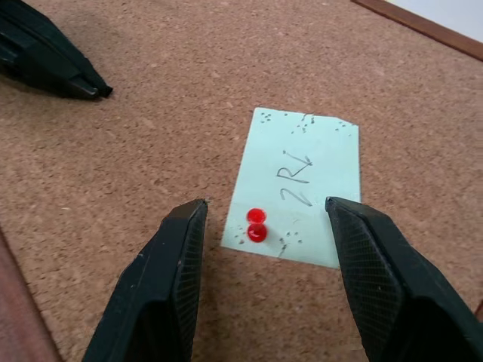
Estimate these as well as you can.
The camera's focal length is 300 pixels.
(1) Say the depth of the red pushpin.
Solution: ~11.0 cm
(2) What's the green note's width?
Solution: ~5.1 cm
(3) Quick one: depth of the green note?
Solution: ~12.4 cm
